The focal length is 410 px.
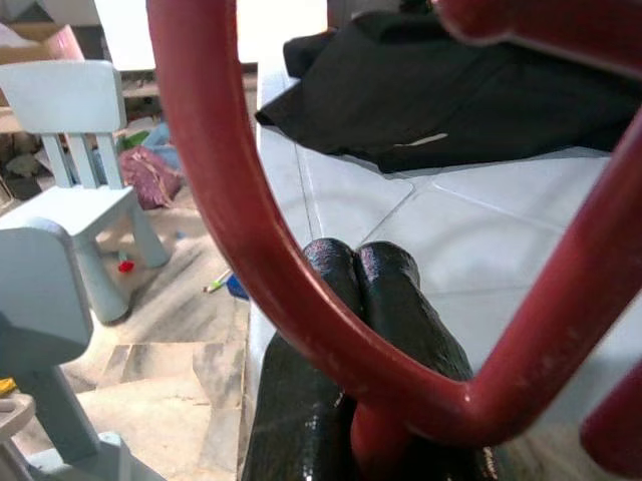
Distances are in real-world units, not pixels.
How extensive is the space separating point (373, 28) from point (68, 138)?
1131 millimetres

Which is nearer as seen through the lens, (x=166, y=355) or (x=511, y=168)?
(x=511, y=168)

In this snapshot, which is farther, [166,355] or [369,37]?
[166,355]

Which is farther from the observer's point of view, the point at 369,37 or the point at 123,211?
the point at 123,211

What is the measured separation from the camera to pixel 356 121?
0.318 m

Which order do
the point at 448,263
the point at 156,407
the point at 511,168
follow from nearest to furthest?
the point at 448,263 → the point at 511,168 → the point at 156,407

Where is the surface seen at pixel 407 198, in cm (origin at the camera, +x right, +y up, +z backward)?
(5.0, 2.5, -23.7)

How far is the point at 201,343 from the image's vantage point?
3.633 ft

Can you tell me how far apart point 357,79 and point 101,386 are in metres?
1.011

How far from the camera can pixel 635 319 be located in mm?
171

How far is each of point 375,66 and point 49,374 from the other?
1.735 feet

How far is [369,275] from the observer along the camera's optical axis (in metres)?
0.083

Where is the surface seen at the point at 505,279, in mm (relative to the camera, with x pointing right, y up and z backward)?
(80, -17, -177)

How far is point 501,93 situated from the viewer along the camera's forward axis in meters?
0.292

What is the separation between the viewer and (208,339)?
3.661 ft

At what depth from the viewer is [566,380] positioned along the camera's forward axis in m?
0.061

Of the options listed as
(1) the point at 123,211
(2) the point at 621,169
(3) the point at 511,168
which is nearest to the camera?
(2) the point at 621,169

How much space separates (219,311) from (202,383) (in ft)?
0.790

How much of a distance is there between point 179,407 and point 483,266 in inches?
37.63

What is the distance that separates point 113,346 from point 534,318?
1235 mm

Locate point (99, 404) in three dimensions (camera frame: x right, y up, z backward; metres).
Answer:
(-0.533, -0.391, -0.964)

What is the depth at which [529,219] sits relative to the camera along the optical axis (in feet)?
0.711

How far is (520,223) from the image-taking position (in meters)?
0.215
